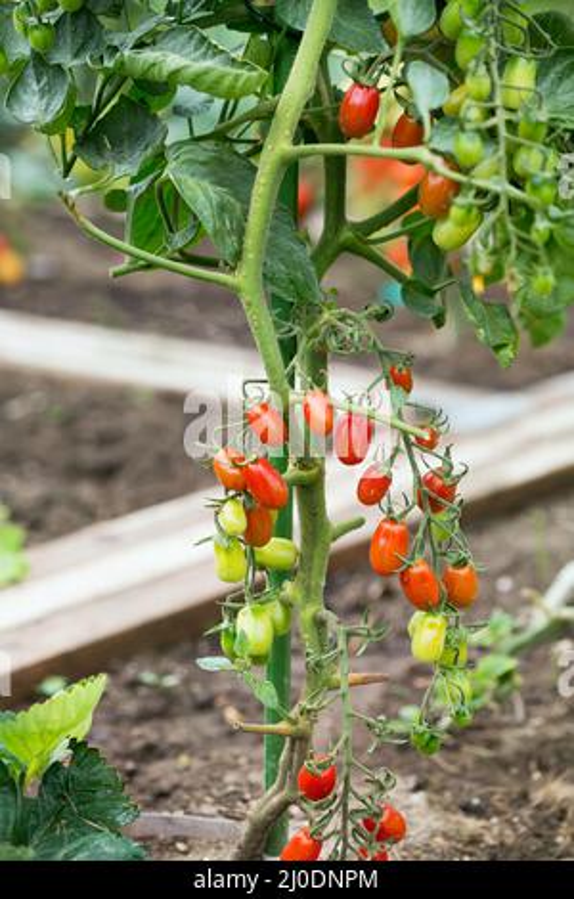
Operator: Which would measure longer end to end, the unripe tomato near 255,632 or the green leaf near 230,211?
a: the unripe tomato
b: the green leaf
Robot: b
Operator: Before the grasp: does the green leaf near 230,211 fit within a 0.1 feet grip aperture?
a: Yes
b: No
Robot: b
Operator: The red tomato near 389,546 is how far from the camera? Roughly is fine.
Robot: 6 feet
